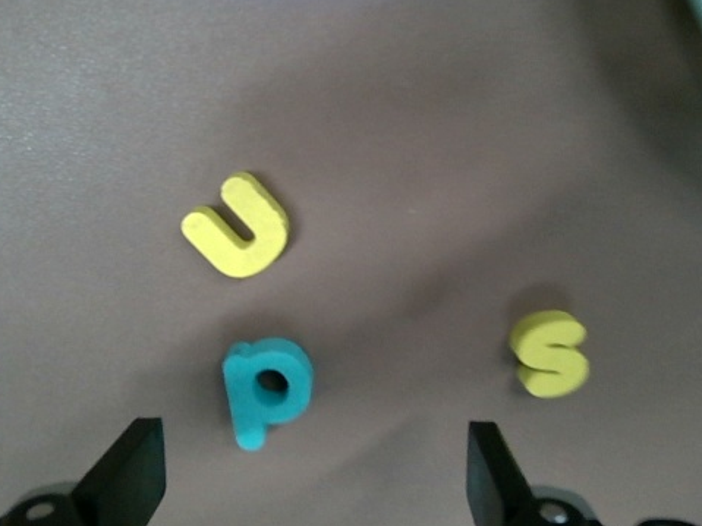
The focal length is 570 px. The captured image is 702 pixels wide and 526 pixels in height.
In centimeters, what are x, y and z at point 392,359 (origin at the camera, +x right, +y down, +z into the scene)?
(1.2, 2.9, 17.4)

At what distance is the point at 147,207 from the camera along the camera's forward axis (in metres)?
0.157

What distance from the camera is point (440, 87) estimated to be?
0.149m

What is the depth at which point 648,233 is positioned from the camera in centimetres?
16.3

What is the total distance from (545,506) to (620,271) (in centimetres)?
8.3

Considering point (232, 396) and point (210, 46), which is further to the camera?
point (232, 396)

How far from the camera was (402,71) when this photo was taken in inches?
5.80

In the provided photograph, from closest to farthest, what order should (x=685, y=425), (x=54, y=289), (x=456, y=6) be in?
1. (x=456, y=6)
2. (x=54, y=289)
3. (x=685, y=425)

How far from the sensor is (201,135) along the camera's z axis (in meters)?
0.151

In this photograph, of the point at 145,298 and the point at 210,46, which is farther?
the point at 145,298

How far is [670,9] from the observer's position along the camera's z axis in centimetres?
14.3

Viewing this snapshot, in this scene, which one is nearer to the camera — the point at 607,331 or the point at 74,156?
the point at 74,156

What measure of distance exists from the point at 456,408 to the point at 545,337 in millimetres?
36

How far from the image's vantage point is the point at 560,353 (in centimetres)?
16.6

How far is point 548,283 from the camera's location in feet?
0.549

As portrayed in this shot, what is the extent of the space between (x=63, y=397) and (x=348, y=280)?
0.094 metres

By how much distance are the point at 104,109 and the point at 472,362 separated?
0.418ft

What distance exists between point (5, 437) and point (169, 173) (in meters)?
0.099

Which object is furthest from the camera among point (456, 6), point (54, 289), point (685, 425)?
point (685, 425)

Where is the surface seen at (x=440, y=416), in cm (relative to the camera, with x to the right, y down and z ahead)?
(2.8, 4.8, 18.0)

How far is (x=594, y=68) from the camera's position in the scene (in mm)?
147

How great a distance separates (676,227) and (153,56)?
0.503 ft

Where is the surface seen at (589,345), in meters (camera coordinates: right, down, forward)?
(0.073, 0.025, 0.174)
